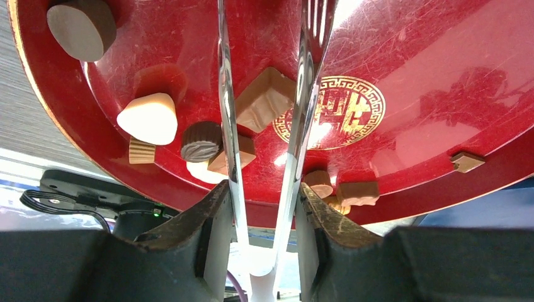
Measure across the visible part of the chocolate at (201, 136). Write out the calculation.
True span ≈ 2.8 cm
Edges: (201, 121), (201, 162)
Span in the image = 162 - 121 = 41 px
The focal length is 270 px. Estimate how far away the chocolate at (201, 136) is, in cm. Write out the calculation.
Depth = focal length · true span / span in the image = 270 · 2.8 / 41 = 18.4 cm
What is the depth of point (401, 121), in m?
0.178
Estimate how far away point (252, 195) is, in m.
0.274
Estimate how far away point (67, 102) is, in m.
0.141
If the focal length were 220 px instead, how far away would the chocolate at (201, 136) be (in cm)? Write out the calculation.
Depth = focal length · true span / span in the image = 220 · 2.8 / 41 = 15.0 cm
